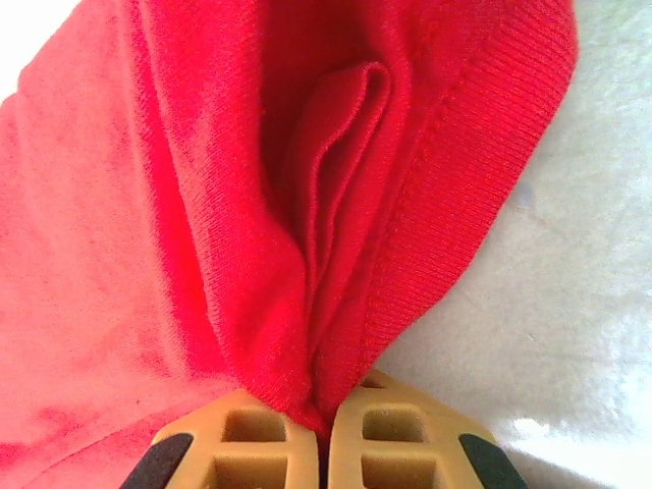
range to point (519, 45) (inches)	2.5
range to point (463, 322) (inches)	3.3
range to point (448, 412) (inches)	2.8
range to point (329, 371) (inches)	3.0
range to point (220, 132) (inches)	2.5
